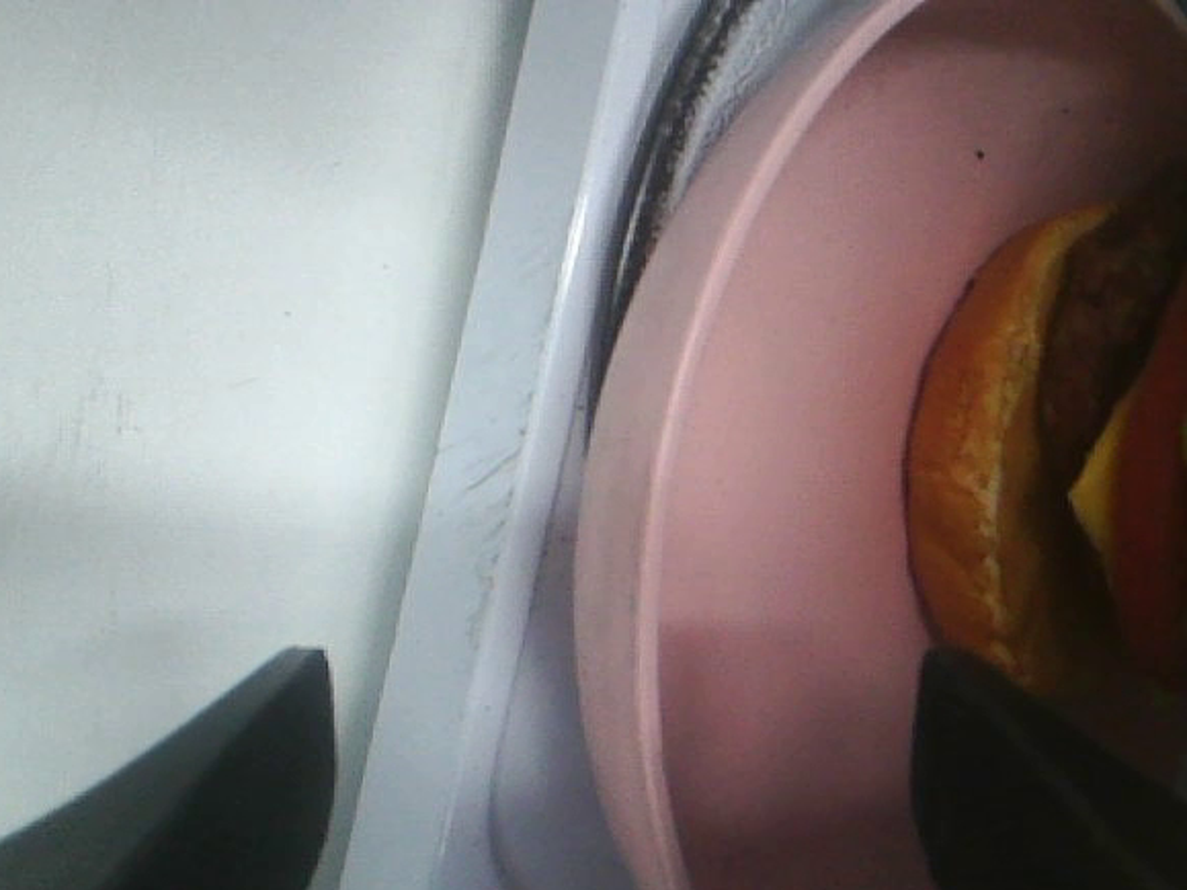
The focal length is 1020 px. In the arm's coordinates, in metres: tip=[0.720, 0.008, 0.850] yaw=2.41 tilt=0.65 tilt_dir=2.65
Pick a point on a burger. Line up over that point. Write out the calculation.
Burger: at (1095, 441)
Where the gripper would land: (321, 530)
Gap right in the image: about 0.100 m
Gap up in the image: about 0.022 m
Image right, in the arm's axes = (cos(yaw), sin(yaw)) = (cos(2.41), sin(2.41)) = (-0.744, 0.668)
Image up, in the arm's axes = (-sin(yaw), cos(yaw)) = (-0.668, -0.744)
Move = gap right * image right + gap up * image up = 0.100 * (-0.744, 0.668) + 0.022 * (-0.668, -0.744) = (-0.089, 0.050) m
Goal = tip + move = (0.720, 0.008) + (-0.089, 0.050) = (0.631, 0.058) m
Distance to move = sqrt((-0.089)^2 + 0.050^2) = 0.102 m
Lined up already (within 0.02 m)? 0.102 >= 0.02, so no
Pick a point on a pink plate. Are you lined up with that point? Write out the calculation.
Pink plate: at (749, 626)
Where the gripper would land: (321, 530)
Gap right in the image: about 0.059 m
Gap up in the image: about -0.015 m
Image right, in the arm's axes = (cos(yaw), sin(yaw)) = (cos(2.41), sin(2.41)) = (-0.744, 0.668)
Image up, in the arm's axes = (-sin(yaw), cos(yaw)) = (-0.668, -0.744)
Move = gap right * image right + gap up * image up = 0.059 * (-0.744, 0.668) + (-0.015) * (-0.668, -0.744) = (-0.034, 0.051) m
Goal = tip + move = (0.720, 0.008) + (-0.034, 0.051) = (0.686, 0.059) m
Distance to move = sqrt((-0.034)^2 + 0.051^2) = 0.061 m
Lined up (within 0.02 m)? 0.061 >= 0.02, so no
